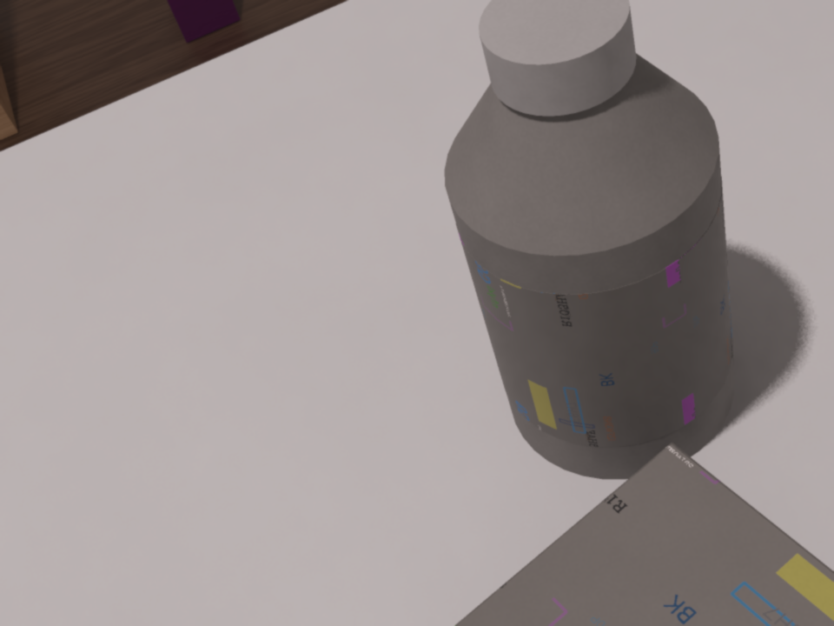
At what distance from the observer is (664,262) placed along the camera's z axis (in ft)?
0.856

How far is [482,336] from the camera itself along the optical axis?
1.173 feet

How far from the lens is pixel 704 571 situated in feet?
0.868

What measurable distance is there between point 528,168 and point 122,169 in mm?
234

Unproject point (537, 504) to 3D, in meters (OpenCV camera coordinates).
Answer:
(0.031, 0.049, 0.317)

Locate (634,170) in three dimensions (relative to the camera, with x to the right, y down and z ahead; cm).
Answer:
(4.4, -2.9, 25.0)

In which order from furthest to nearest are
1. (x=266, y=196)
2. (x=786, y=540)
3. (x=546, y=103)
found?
(x=266, y=196) → (x=786, y=540) → (x=546, y=103)

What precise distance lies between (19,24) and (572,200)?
1913 mm

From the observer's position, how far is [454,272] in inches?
14.82

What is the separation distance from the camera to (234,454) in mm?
351

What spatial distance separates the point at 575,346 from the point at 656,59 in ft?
0.574

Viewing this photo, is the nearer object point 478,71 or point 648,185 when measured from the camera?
point 648,185

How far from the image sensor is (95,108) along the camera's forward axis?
1.792m

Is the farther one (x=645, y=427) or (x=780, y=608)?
(x=645, y=427)

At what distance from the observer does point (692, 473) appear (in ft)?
0.921

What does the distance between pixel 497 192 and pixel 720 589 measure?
0.314ft

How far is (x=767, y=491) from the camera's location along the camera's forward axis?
1.000ft

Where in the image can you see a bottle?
(595,238)
